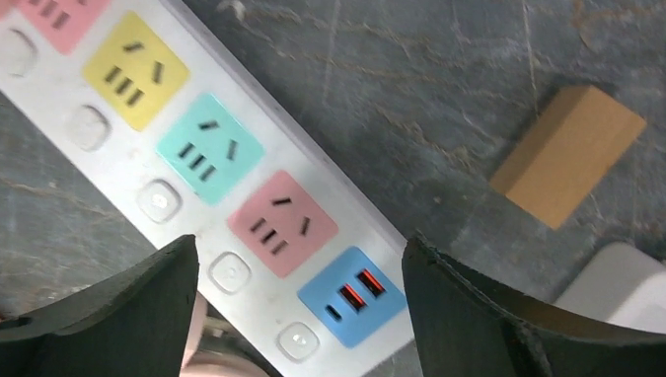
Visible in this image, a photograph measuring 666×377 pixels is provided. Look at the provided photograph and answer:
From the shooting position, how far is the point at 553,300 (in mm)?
203

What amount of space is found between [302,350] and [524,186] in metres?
0.113

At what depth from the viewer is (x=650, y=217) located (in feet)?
0.630

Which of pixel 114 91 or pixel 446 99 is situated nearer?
pixel 114 91

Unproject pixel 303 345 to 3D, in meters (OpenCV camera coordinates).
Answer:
(-0.013, 0.068, 0.182)

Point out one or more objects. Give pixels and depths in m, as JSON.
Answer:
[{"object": "strip", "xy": [209, 149], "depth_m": 0.167}]

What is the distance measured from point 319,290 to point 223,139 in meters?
0.073

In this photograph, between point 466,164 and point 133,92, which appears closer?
point 133,92

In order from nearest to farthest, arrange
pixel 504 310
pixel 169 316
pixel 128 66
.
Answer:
pixel 504 310 < pixel 169 316 < pixel 128 66

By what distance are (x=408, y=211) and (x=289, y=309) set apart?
7.0 cm

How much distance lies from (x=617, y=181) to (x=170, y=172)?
0.620ft

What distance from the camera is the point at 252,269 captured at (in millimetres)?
176

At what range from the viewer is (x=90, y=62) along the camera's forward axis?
0.535 ft

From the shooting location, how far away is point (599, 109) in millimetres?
161

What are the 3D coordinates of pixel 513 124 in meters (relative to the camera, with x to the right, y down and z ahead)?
(0.077, -0.027, 0.188)

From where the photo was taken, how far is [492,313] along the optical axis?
0.083 metres

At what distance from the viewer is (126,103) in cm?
16.5

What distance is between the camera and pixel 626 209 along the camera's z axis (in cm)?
19.2
